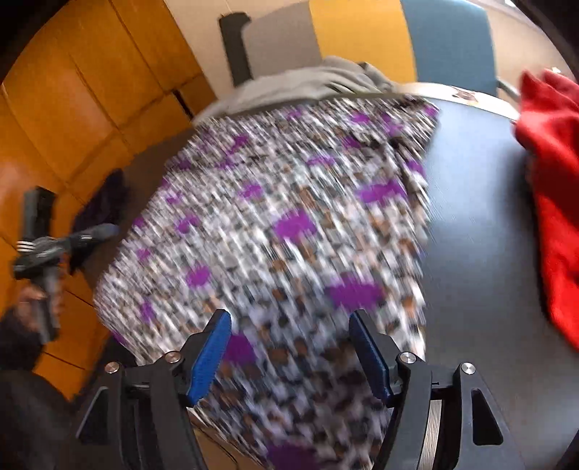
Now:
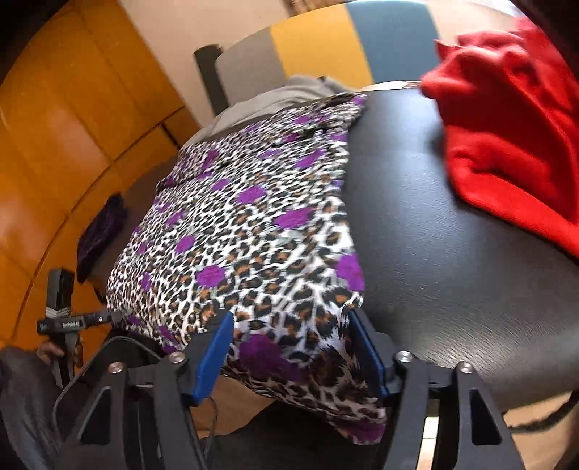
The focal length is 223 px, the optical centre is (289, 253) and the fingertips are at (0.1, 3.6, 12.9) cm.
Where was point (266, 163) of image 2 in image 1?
[316, 174]
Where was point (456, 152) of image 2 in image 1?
[556, 252]
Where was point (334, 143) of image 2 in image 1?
[413, 174]
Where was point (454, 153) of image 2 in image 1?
[554, 253]
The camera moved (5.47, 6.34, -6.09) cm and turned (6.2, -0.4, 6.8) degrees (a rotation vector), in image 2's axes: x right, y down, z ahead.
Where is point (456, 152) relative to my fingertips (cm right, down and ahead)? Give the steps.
In image 1: (556, 252)
Lens distortion: too large to triangulate
Estimated depth ≈ 14.2 cm
Right of the camera ≈ 14.8 cm
Down from the camera ≈ -9.0 cm
Offset = (right, down, depth) - fingertips = (14.8, -9.0, 14.2) - (0.1, 3.6, 12.9) = (14.7, -12.6, 1.3) cm
If I closed now, would that point be between the fingertips? no
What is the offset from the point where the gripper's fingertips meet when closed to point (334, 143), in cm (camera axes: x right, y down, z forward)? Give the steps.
In image 1: (413, 174)
Lens distortion: too large to triangulate
Estimated depth ≈ 23.8 cm
Right of the camera ≈ 5.4 cm
Down from the camera ≈ -13.0 cm
Offset = (right, down, depth) - fingertips = (5.4, -13.0, 23.8) - (0.1, 3.6, 12.9) = (5.3, -16.6, 10.9) cm
If I closed now, would that point be between the fingertips? no
